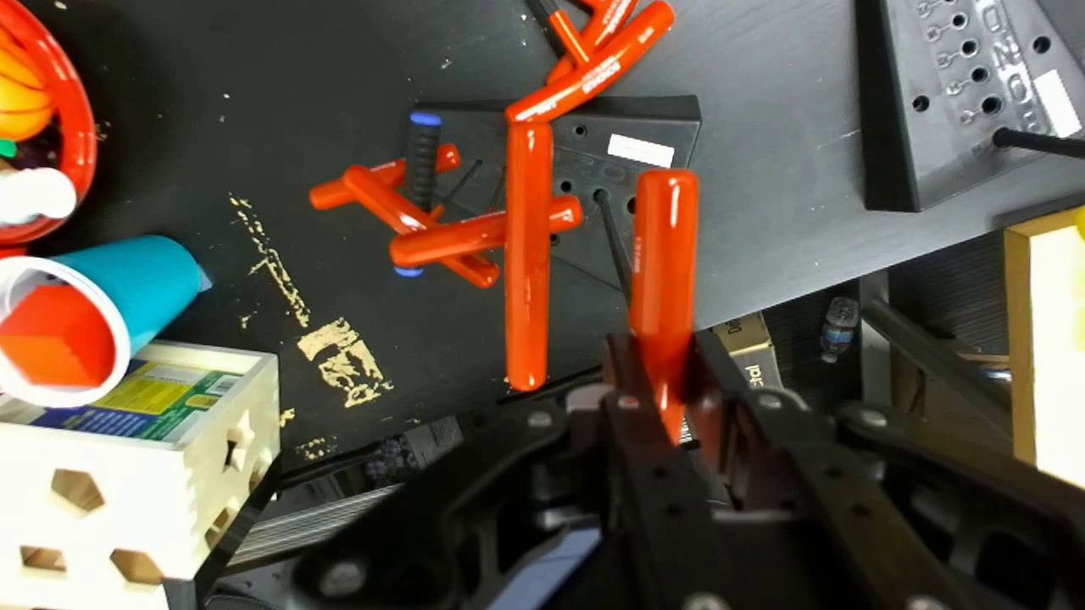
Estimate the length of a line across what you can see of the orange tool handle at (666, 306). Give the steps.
Real span ~ 1.6 cm
Edge pixels: (631, 305), (693, 308)
Span in the image = sqrt((693 - 631)**2 + (308 - 305)**2) = 62 px
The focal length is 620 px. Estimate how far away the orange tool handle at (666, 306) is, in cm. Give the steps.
Depth = focal length * real span / span in the image = 620 * 1.6 / 62 = 16.0 cm
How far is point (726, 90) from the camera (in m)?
0.447
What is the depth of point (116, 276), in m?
0.401
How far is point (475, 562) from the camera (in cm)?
9.8
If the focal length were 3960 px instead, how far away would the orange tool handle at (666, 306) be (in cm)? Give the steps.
Depth = focal length * real span / span in the image = 3960 * 1.6 / 62 = 102.2 cm
